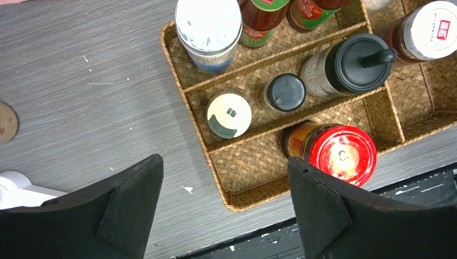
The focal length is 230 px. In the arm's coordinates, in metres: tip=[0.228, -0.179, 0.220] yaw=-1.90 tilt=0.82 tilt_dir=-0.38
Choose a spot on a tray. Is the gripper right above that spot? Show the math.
Tray: pixel (246, 159)
Going straight down, the gripper lands at: (219, 134)
Error right in the image ≈ 0.042 m
Error up in the image ≈ -0.039 m
Image right, in the arm's axes = (cos(yaw), sin(yaw)) = (cos(-1.90), sin(-1.90)) = (-0.323, -0.946)
Image up, in the arm's axes = (-sin(yaw), cos(yaw)) = (0.946, -0.323)
Move = error right × image right + error up × image up = 0.042 × (-0.323, -0.946) + (-0.039) × (0.946, -0.323) = (-0.050, -0.027) m
Goal = tip + move = (0.228, -0.179) + (-0.050, -0.027) = (0.178, -0.206) m
Length of the move = √((-0.050)² + (-0.027)²) = 0.057 m
Lined up (within 0.02 m)? 0.057 ≥ 0.02, so no
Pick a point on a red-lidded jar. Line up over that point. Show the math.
Red-lidded jar: pixel (335, 145)
Going straight down, the gripper lands at: (219, 134)
Error right in the image ≈ 0.109 m
Error up in the image ≈ -0.001 m
Image right, in the arm's axes = (cos(yaw), sin(yaw)) = (cos(-1.90), sin(-1.90)) = (-0.323, -0.946)
Image up, in the arm's axes = (-sin(yaw), cos(yaw)) = (0.946, -0.323)
Move = error right × image right + error up × image up = 0.109 × (-0.323, -0.946) + (-0.001) × (0.946, -0.323) = (-0.036, -0.103) m
Goal = tip + move = (0.228, -0.179) + (-0.036, -0.103) = (0.192, -0.282) m
Length of the move = √((-0.036)² + (-0.103)²) = 0.109 m
Lined up before moving (within 0.02 m)? 0.109 ≥ 0.02, so no
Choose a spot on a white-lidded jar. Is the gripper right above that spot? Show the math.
White-lidded jar: pixel (208, 20)
Going straight down, the gripper lands at: (219, 134)
Error right in the image ≈ -0.011 m
Error up in the image ≈ 0.106 m
Image right, in the arm's axes = (cos(yaw), sin(yaw)) = (cos(-1.90), sin(-1.90)) = (-0.323, -0.946)
Image up, in the arm's axes = (-sin(yaw), cos(yaw)) = (0.946, -0.323)
Move = error right × image right + error up × image up = -0.011 × (-0.323, -0.946) + 0.106 × (0.946, -0.323) = (0.104, -0.024) m
Goal = tip + move = (0.228, -0.179) + (0.104, -0.024) = (0.332, -0.203) m
Length of the move = √(0.104² + (-0.024)²) = 0.107 m
Lined up (within 0.02 m)? 0.107 ≥ 0.02, so no
